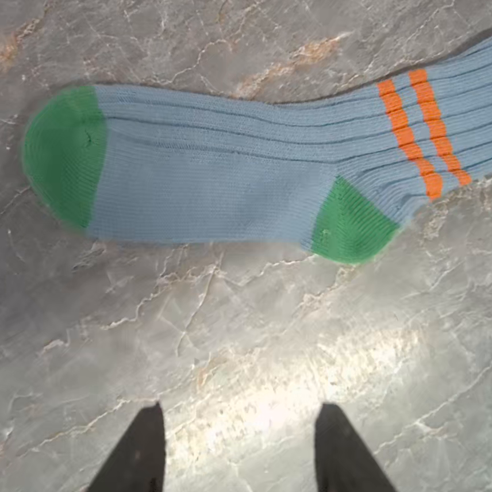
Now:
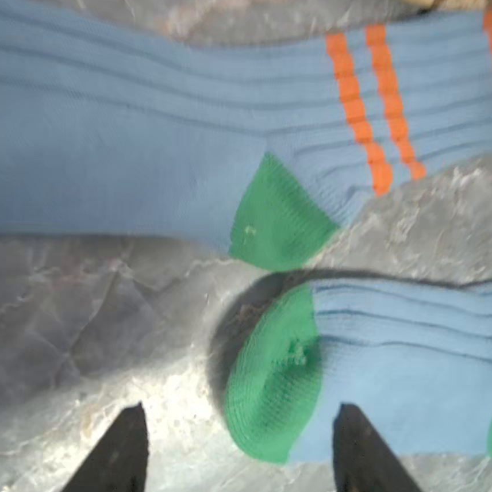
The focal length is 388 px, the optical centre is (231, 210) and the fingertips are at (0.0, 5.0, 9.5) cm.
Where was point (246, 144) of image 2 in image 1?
[322, 171]
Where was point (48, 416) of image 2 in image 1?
[175, 375]
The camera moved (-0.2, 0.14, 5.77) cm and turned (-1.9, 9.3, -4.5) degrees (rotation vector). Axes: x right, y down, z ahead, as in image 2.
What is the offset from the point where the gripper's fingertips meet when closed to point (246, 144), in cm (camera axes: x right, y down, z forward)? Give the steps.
Match in image 1: (322, 171)
Lens distortion: small
Corrected for the turn = (322, 171) rotated by (1.9, -9.3, 4.5) degrees = (261, 164)
Disparity in y = 164 - 144 = 20 px
Pixels from centre = 164 - 210 = -46 px
Depth = (focal length * move down - pixels from centre * move ahead) / disparity = (388 * 0.14 - (-46) * 5.77) / 20 = (54.32 - (-265.42)) / 20 = 319.74 / 20 = 16.0 cm
Right of the camera ~ 0.6 cm
Down from the camera ~ -2.5 cm
Offset = (right, down, depth) - fingertips = (0.6, -2.5, 16.0) - (0.0, 5.0, 9.5) = (0.6, -7.5, 6.5) cm
Is that point where the fingertips would close? no
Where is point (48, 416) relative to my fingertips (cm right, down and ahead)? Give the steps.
Match in image 1: (175, 375)
Lens distortion: small
Corrected for the turn = (175, 375) rotated by (1.9, -9.3, 4.5) degrees = (97, 359)
Disparity in y = 359 - 416 = -57 px
Pixels from centre = 359 - 210 = 149 px
Depth = (focal length * move down - pixels from centre * move ahead) / disparity = (388 * 0.14 - 149 * 5.77) / (-57) = (54.32 - 859.73) / (-57) = -805.41 / (-57) = 14.1 cm
Right of the camera ~ -6.7 cm
Down from the camera ~ 7.0 cm
Offset = (right, down, depth) - fingertips = (-6.7, 7.0, 14.1) - (0.0, 5.0, 9.5) = (-6.7, 2.0, 4.6) cm
Is that point where the fingertips would close? no
